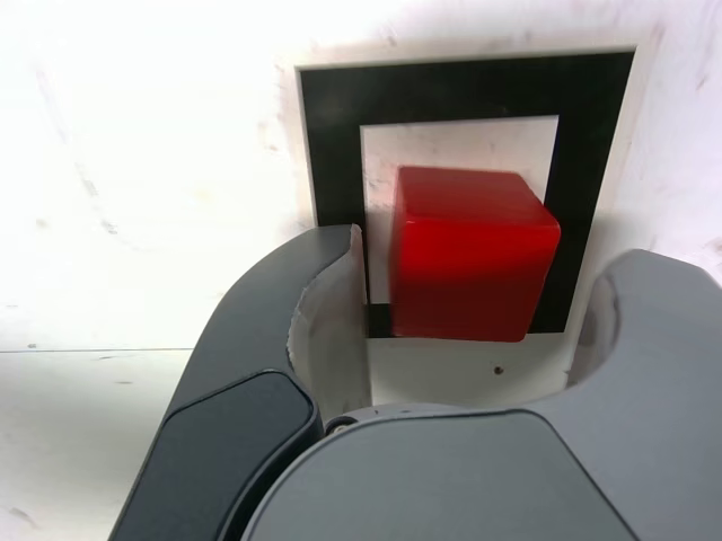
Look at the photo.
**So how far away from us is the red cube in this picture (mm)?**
Approx. 116 mm

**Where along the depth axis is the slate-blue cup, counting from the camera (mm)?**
No slate-blue cup in view

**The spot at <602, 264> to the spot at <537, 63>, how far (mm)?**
Approx. 79 mm

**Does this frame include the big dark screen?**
Nope

